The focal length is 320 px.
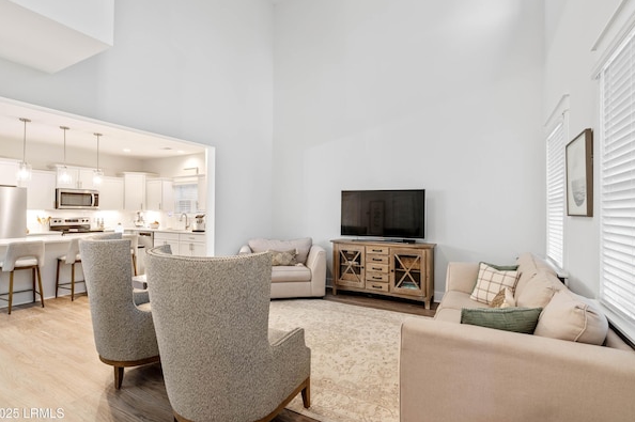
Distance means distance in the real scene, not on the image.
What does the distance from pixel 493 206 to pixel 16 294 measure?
6.43m

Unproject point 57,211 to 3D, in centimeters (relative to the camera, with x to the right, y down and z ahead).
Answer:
(-529, 0, 666)

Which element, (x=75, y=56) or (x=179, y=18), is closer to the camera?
(x=75, y=56)

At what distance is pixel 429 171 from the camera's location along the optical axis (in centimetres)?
466

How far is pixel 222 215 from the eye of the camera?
16.5 feet

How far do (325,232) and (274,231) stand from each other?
1.07 m

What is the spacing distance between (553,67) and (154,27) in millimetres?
4632

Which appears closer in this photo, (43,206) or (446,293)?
(446,293)

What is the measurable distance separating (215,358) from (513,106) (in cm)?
451

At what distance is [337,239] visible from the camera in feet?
16.7

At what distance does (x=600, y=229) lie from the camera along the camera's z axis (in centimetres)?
181

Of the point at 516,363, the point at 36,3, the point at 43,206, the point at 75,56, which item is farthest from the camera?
the point at 43,206

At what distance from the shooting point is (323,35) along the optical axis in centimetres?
553

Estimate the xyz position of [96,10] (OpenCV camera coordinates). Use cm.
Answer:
(-185, -168, 271)

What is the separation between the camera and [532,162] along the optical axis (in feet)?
13.2

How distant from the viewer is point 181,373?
62.2 inches

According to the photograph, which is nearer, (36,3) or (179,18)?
(36,3)

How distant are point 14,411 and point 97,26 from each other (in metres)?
2.89

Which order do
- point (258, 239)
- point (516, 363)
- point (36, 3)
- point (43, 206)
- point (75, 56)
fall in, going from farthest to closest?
point (43, 206)
point (258, 239)
point (75, 56)
point (36, 3)
point (516, 363)

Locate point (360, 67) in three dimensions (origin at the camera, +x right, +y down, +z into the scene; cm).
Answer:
(71, -232, 517)

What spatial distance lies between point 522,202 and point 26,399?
514 centimetres

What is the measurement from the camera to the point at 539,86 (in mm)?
4009

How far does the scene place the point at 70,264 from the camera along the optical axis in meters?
4.82
